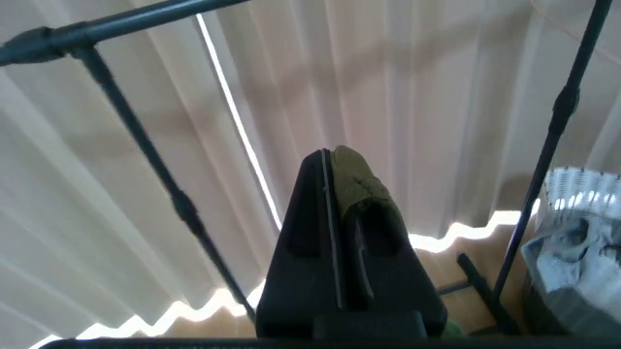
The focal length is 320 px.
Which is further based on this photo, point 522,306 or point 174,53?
point 522,306

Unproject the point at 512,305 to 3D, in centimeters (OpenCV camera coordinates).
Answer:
(68.0, 43.8, 101.2)

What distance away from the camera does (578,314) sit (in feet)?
2.480

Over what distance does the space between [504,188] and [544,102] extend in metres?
0.345

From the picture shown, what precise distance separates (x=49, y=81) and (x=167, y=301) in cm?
90.5

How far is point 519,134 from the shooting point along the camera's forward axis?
97.6 centimetres

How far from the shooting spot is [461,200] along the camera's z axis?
3.687ft

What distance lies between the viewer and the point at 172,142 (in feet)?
2.543

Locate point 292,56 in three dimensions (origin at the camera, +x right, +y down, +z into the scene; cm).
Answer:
(-2.8, -25.4, 68.8)

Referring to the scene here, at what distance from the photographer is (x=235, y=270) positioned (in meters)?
1.120

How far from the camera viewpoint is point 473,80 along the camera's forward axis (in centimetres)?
80.7

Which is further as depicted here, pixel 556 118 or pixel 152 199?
pixel 152 199

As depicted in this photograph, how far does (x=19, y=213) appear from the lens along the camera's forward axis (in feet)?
2.609

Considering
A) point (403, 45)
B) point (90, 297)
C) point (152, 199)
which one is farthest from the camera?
point (90, 297)

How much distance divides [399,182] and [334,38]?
19.24 inches

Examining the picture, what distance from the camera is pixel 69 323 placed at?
1165mm

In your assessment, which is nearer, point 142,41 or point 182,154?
point 142,41

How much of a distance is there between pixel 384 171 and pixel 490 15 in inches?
18.08

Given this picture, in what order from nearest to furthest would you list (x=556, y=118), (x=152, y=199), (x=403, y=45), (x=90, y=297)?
(x=556, y=118) < (x=403, y=45) < (x=152, y=199) < (x=90, y=297)

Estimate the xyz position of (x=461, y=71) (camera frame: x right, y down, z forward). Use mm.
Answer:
(393, -256, 786)

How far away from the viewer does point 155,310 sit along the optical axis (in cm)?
121.8

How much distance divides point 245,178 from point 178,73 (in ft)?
1.035

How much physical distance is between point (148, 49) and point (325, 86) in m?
0.390
